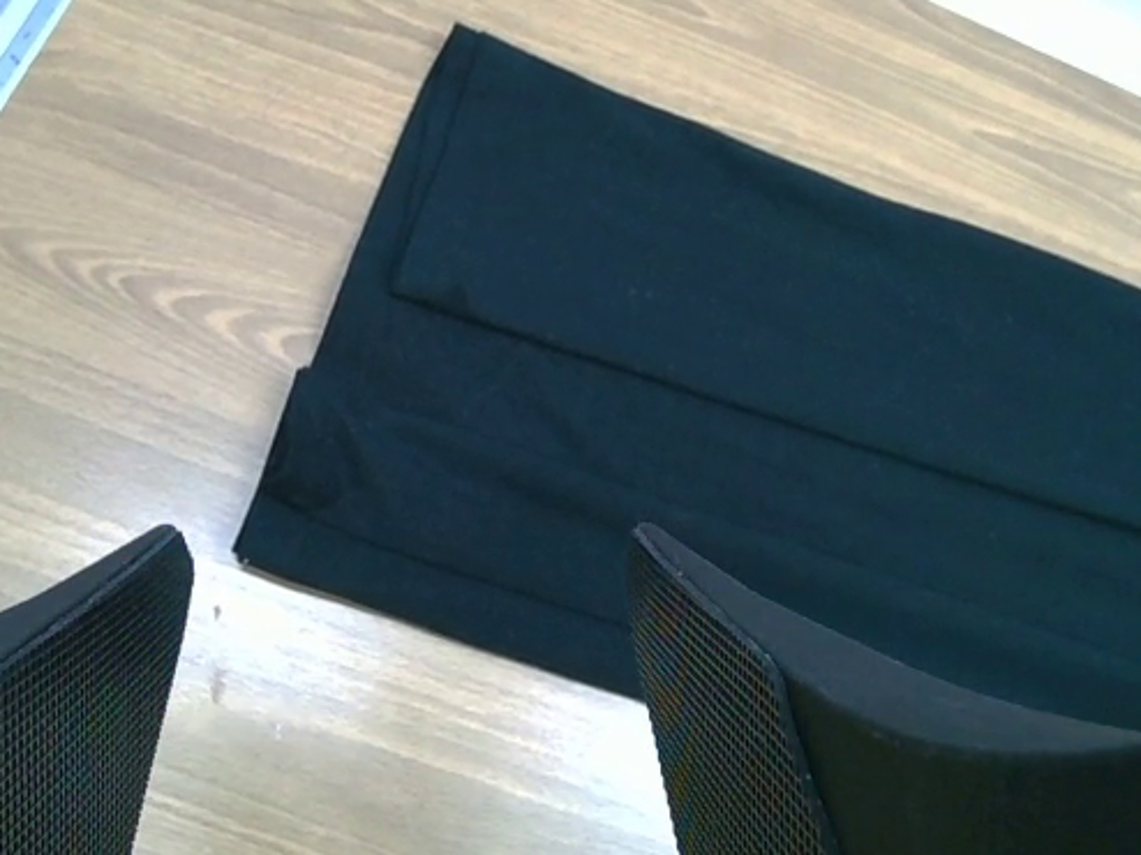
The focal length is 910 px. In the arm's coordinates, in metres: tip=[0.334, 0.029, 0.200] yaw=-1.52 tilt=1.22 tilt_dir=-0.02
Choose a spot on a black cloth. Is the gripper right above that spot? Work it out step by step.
Black cloth: pixel (615, 320)
Going straight down, the gripper lands at: (332, 647)
Gap right in the picture ~ 0.115 m
Gap up in the picture ~ 0.137 m
Picture right, in the arm's axes = (cos(yaw), sin(yaw)) = (cos(-1.52), sin(-1.52)) = (0.051, -0.999)
Picture up, in the arm's axes = (-sin(yaw), cos(yaw)) = (0.999, 0.051)
Move = gap right * picture right + gap up * picture up = 0.115 * (0.051, -0.999) + 0.137 * (0.999, 0.051) = (0.143, -0.108) m
New position = tip + move = (0.334, 0.029) + (0.143, -0.108) = (0.477, -0.079) m
Length of the move = sqrt(0.143**2 + (-0.108)**2) = 0.179 m
Lined up (within 0.02 m)? 0.179 >= 0.02, so no
